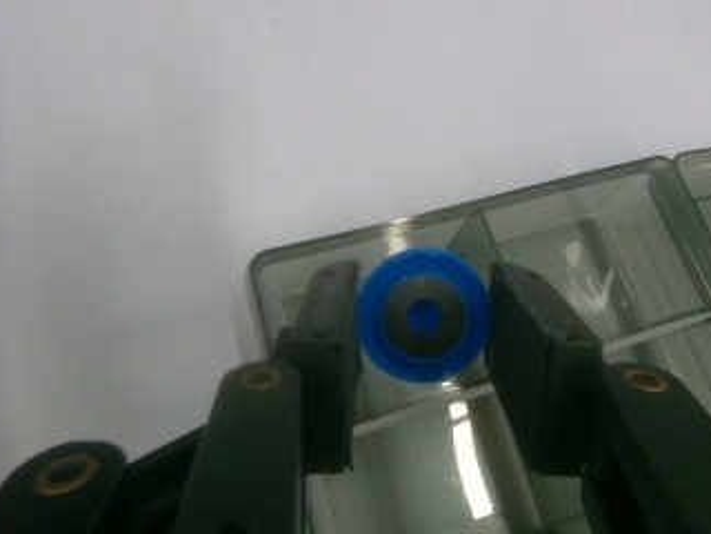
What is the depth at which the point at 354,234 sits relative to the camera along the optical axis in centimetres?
13.2

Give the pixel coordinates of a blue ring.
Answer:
(421,274)

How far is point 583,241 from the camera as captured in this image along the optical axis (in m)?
0.176

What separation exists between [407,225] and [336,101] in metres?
0.081

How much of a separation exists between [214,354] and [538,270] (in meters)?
0.117

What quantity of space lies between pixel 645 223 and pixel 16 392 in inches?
8.33

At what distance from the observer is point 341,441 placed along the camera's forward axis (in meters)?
0.074

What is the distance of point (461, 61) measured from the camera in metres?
0.201

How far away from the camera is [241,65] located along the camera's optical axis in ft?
0.632

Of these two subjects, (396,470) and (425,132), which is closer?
(396,470)

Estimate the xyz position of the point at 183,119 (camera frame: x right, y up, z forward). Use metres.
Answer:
(-0.064, 0.055, 0.184)

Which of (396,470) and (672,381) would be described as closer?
(672,381)

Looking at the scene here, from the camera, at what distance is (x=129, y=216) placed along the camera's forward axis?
0.171 meters

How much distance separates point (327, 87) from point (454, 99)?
0.169 feet

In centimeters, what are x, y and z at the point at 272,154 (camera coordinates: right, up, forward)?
(-3.1, 4.2, 18.2)

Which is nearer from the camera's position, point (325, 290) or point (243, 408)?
point (243, 408)

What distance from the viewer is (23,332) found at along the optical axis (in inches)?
6.20

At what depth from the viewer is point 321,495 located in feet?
0.479
